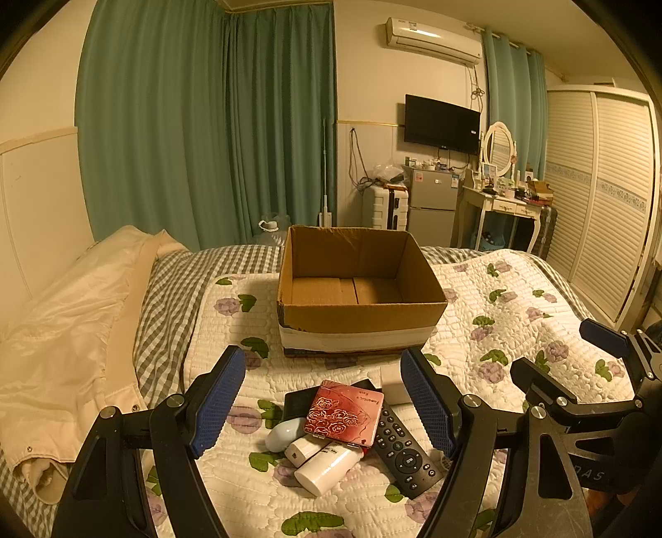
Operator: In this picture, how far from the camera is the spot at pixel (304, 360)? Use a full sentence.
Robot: The camera is separated from the spot at pixel (304, 360) by 35.3 centimeters.
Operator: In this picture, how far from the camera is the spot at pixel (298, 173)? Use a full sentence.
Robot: The camera is separated from the spot at pixel (298, 173) by 206.1 centimeters.
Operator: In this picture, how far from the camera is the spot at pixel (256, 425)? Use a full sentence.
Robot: The camera is separated from the spot at pixel (256, 425) by 26.4 centimeters.
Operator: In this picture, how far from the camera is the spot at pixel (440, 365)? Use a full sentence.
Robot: The camera is separated from the spot at pixel (440, 365) by 32.5 centimeters.
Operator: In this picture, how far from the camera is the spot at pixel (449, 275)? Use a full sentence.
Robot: The camera is separated from the spot at pixel (449, 275) by 52.4 centimeters.
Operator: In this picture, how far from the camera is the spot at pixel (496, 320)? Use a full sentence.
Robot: The camera is separated from the spot at pixel (496, 320) by 39.2 centimeters.
